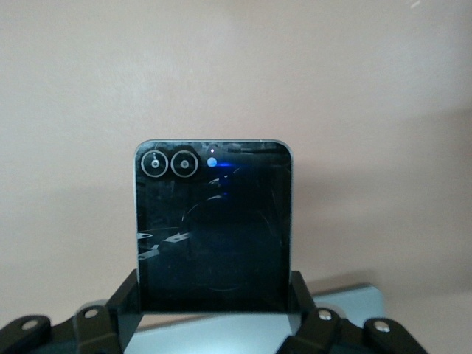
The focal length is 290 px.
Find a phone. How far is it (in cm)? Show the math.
Location: (214, 198)
Edge pixels: (213, 140), (213, 311)
Apparent span = 311 − 140 = 171 px
True span ≈ 8.4 cm
Distance from the camera = focal length × true span / apparent span = 290 × 8.4 / 171 = 14.2 cm
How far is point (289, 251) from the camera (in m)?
0.141
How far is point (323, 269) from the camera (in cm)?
32.1
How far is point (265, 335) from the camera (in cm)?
32.1
